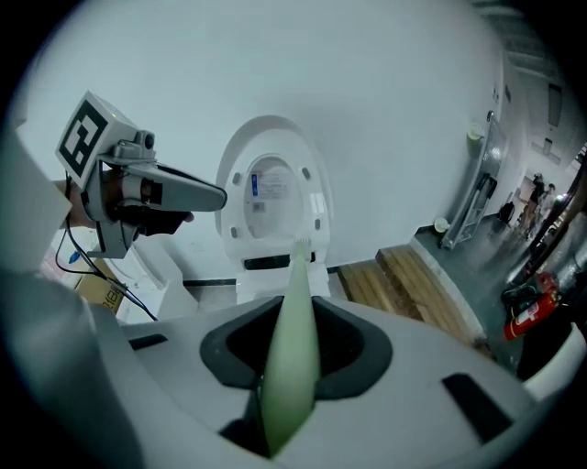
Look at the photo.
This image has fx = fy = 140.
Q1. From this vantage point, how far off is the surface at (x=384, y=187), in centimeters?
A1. Around 69.0 cm

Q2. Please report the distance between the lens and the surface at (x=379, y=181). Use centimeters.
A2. Around 66.4 cm

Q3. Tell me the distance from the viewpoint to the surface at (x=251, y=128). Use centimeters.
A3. Around 38.3 cm

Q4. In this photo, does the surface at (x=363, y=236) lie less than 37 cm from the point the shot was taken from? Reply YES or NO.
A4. NO

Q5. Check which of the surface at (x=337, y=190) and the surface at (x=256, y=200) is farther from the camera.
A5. The surface at (x=337, y=190)

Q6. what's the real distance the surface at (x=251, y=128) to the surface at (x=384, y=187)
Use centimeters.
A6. Around 72.3 cm

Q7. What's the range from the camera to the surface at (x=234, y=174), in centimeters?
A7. Around 41.8 cm

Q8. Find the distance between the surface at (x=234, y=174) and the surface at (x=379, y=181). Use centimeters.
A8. Around 70.4 cm

